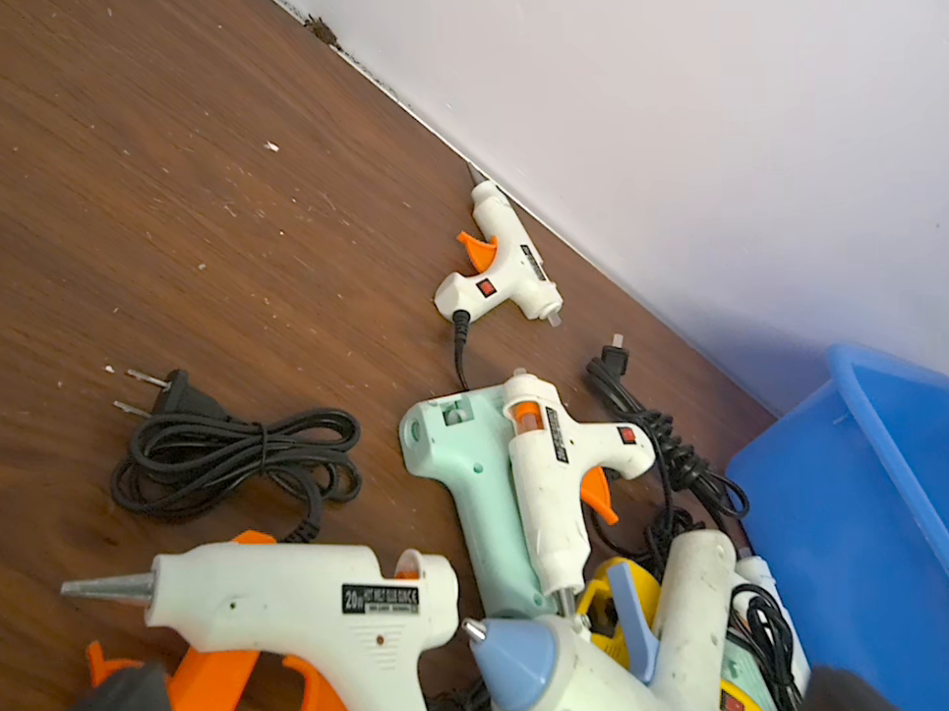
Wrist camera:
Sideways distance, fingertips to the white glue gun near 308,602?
Left 51 mm

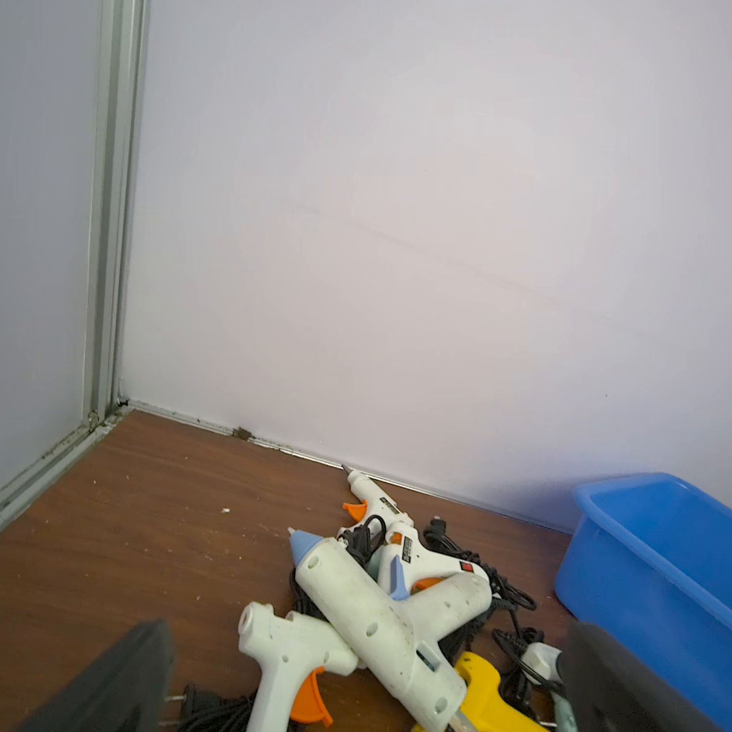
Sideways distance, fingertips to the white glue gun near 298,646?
Left 40 mm

